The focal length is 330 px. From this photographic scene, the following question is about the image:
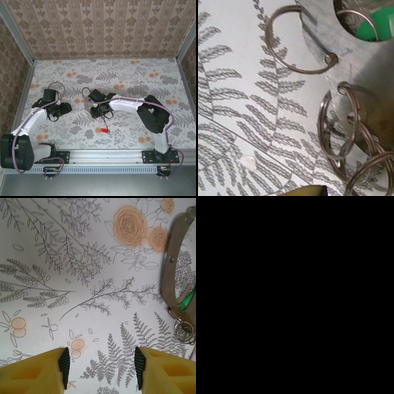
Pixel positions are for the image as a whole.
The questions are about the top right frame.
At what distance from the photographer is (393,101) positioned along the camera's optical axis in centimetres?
9.8

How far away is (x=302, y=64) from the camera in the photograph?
113mm

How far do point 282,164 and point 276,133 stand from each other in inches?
0.45

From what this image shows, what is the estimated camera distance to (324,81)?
111 mm

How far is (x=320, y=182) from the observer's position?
0.120 meters

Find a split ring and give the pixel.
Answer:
(369, 184)

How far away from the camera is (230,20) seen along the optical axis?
4.77 inches

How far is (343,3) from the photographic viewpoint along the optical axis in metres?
0.102

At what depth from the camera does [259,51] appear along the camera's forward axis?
0.119 m

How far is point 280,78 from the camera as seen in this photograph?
0.386ft

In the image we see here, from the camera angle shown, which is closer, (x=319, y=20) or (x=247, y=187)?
(x=319, y=20)

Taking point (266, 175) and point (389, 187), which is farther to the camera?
point (266, 175)

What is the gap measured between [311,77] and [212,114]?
0.044m

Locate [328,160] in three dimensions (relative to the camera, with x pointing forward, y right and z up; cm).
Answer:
(11.7, 1.1, -2.2)

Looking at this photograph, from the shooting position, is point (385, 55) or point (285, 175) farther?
point (285, 175)

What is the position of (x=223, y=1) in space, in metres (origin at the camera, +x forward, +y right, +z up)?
(0.121, -0.025, 0.034)

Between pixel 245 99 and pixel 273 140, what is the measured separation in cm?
1.8

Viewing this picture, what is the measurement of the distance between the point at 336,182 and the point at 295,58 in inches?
1.78
